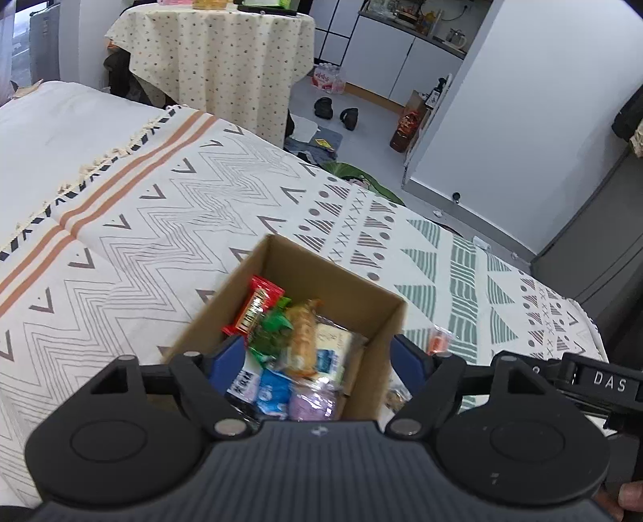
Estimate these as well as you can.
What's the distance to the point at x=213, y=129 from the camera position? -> Approximately 55.1 cm.
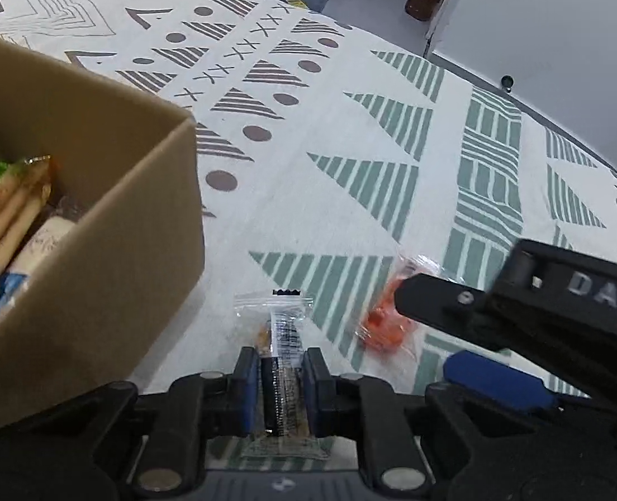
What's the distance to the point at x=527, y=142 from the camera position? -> Approximately 33.4 cm.
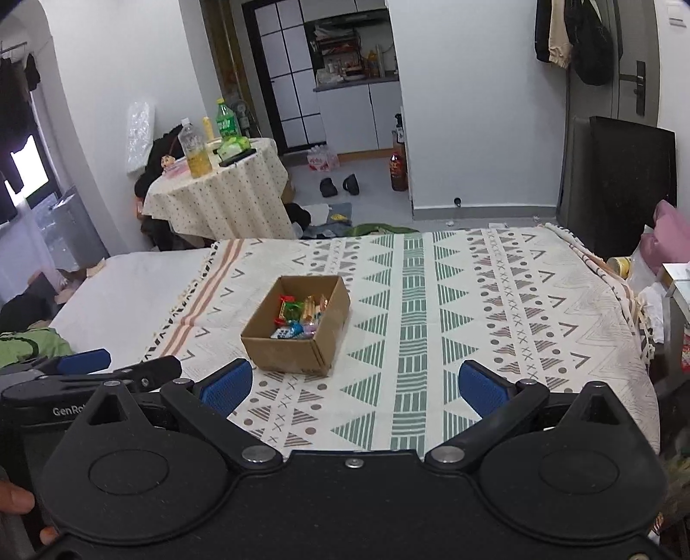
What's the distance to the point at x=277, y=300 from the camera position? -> Approximately 70.6 cm.
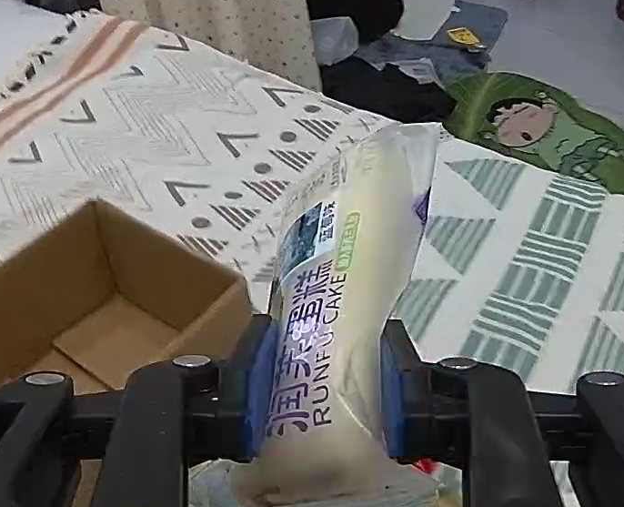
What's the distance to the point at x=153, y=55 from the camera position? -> Approximately 80.4 cm.
